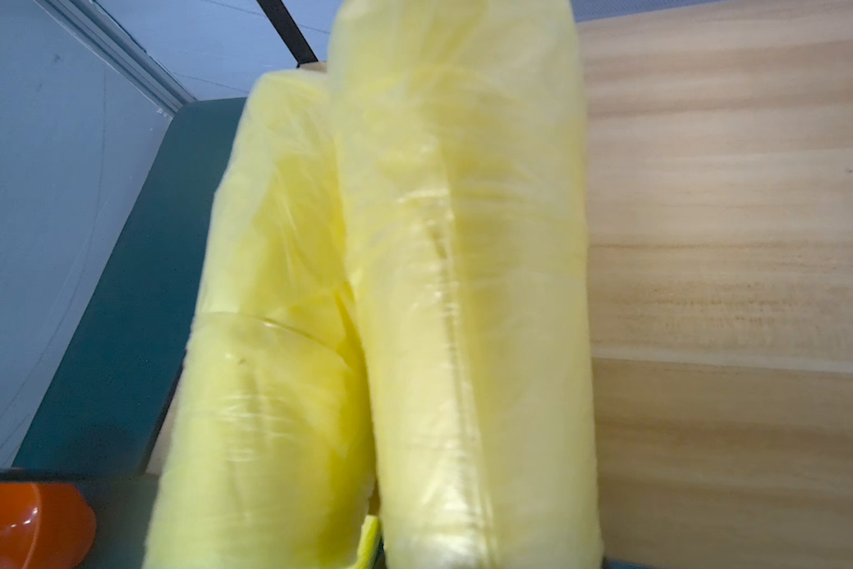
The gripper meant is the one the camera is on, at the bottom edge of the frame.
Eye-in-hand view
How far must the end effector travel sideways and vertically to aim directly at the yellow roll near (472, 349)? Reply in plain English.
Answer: Roughly 0 inches to the left and 2 inches up.
